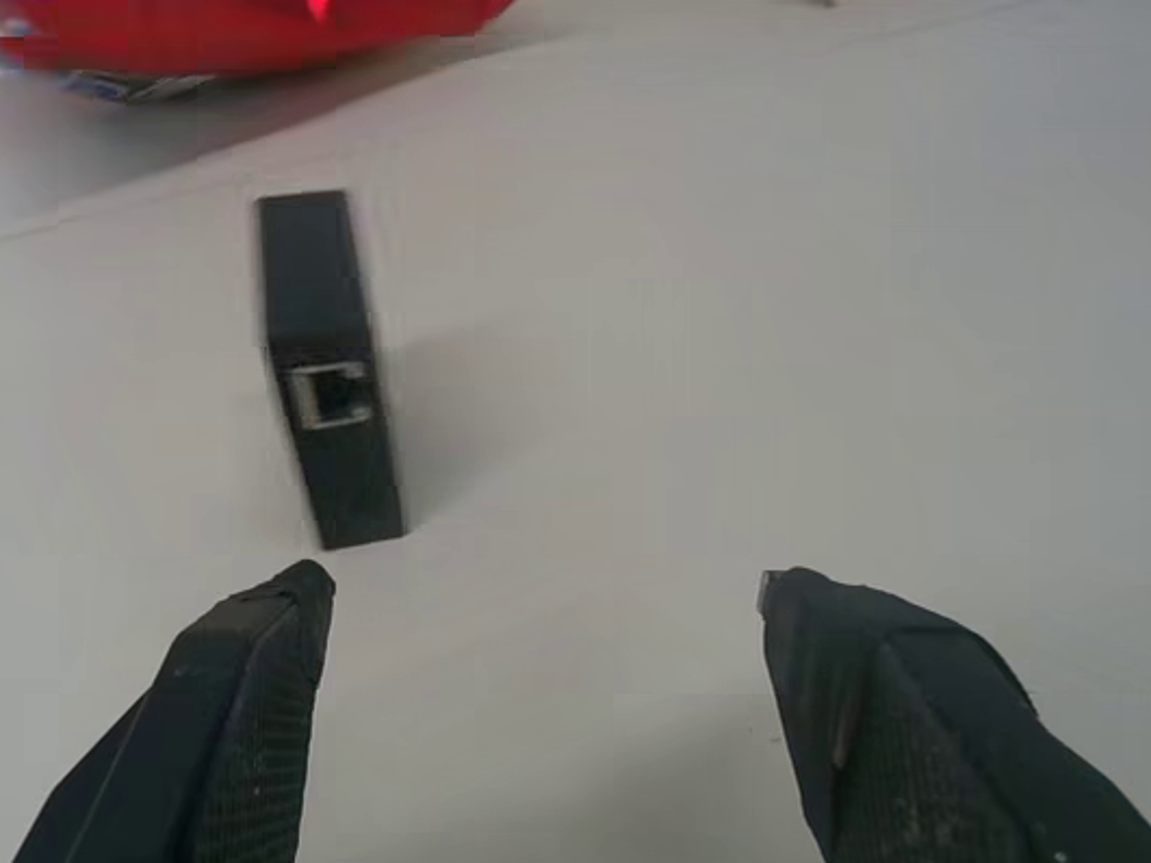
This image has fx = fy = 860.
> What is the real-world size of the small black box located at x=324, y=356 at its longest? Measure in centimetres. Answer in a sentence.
In the real world, the longest dimension of the small black box located at x=324, y=356 is about 7.2 centimetres.
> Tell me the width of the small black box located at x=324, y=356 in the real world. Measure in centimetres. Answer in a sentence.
The real-world width of the small black box located at x=324, y=356 is close to 1.7 centimetres.
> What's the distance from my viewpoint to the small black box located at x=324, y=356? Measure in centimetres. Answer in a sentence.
From the look of it, the small black box located at x=324, y=356 is 14.6 centimetres from the camera.
